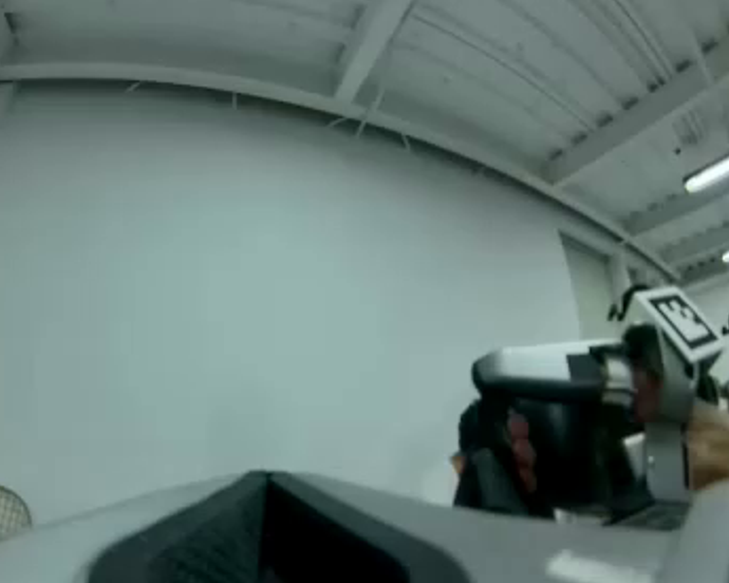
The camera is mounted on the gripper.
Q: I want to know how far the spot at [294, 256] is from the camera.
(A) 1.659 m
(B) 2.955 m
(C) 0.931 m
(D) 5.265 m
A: (A)
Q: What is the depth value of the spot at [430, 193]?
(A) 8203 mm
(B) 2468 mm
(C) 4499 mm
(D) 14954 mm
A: (B)
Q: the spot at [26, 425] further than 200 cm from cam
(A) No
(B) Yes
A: (A)
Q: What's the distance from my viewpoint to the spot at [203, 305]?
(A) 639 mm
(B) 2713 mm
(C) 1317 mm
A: (C)
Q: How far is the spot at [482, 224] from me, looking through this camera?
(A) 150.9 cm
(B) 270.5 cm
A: (B)
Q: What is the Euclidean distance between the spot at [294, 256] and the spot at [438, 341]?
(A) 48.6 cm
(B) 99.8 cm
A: (B)
